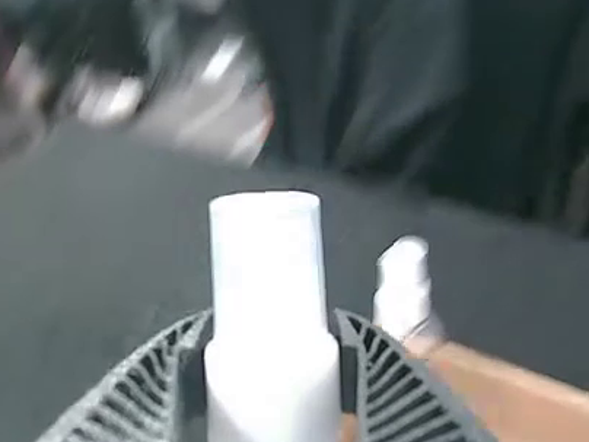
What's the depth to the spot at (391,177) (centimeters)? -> 73.8
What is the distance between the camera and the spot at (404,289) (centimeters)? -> 35.4
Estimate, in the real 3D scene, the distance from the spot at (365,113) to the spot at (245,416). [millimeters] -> 649
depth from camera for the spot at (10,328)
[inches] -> 20.4
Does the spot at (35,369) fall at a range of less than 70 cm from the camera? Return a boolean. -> True
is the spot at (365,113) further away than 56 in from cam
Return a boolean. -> False
